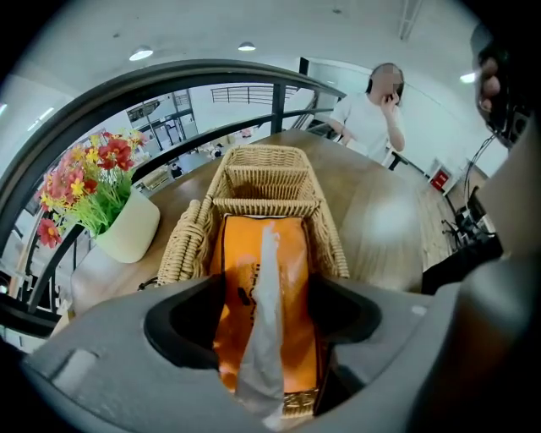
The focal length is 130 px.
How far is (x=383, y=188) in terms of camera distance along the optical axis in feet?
1.052

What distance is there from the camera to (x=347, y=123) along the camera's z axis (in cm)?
68.9

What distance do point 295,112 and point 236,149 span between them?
76.5 cm

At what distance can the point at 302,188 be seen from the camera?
0.619 feet

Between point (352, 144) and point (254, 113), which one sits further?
point (254, 113)

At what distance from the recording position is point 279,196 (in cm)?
20.5

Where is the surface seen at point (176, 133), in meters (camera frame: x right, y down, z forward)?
(-5.295, -4.707, 5.697)

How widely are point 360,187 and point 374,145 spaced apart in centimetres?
68.2

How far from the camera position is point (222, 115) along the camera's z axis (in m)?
5.889

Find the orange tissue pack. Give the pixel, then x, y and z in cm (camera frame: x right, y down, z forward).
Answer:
[292, 254], at (2.0, 3.4, 10.3)

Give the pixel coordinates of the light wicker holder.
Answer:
[262, 164]

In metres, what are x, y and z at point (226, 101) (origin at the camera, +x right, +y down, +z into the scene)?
(-2.126, -5.857, 5.188)

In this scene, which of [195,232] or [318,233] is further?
[318,233]

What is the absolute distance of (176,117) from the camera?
5.126 meters

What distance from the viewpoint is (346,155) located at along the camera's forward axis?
428mm

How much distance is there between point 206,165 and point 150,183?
7.098 m

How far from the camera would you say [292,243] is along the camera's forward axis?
10.8cm

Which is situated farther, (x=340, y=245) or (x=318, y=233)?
(x=318, y=233)

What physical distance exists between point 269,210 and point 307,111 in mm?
1040
